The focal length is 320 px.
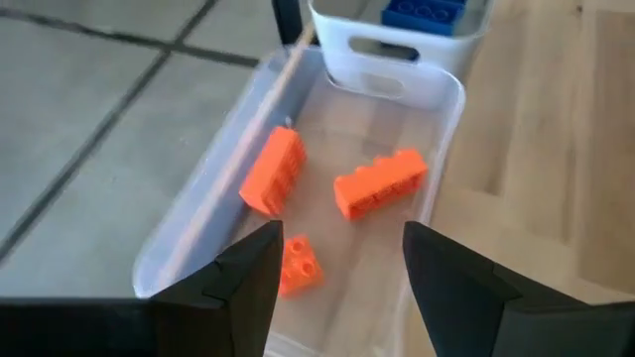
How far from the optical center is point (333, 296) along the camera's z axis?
0.729 ft

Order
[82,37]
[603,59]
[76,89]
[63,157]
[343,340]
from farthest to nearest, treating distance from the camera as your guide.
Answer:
[82,37]
[76,89]
[63,157]
[603,59]
[343,340]

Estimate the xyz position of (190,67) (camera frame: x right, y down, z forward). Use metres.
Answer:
(-0.692, -0.612, 1.719)

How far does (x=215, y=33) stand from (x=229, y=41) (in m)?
0.132

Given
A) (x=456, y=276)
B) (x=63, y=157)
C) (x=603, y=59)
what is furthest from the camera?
(x=63, y=157)

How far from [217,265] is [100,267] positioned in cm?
142.7

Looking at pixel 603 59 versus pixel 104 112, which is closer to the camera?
pixel 603 59

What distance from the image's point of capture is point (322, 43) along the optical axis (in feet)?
0.893

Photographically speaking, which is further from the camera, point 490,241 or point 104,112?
point 104,112

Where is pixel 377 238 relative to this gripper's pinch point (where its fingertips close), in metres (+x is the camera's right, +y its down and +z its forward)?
(0.033, 0.023, 0.128)

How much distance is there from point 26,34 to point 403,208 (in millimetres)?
2904

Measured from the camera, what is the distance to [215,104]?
5.104 ft

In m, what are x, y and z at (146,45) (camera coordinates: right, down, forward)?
(-1.020, -0.804, 1.873)

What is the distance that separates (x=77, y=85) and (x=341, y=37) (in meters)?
2.084

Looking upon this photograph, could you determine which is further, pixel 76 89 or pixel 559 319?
pixel 76 89

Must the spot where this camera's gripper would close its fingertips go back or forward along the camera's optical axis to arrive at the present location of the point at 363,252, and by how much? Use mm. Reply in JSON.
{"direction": "forward", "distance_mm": 124}

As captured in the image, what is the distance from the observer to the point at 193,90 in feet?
5.329

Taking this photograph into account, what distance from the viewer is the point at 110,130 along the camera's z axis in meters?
1.559

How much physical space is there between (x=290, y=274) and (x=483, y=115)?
21.3 cm

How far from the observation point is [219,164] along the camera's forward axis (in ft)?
0.679

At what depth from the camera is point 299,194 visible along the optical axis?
264mm

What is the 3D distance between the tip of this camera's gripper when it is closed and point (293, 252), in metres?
0.114

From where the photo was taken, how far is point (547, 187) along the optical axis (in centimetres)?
24.1

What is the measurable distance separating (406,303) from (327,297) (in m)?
0.053

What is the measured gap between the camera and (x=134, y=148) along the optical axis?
1.482 m

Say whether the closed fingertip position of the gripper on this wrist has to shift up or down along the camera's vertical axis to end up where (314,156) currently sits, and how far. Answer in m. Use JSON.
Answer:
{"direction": "up", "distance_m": 0.041}

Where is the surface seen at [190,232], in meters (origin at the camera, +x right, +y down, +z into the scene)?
(-0.077, 0.030, 0.191)
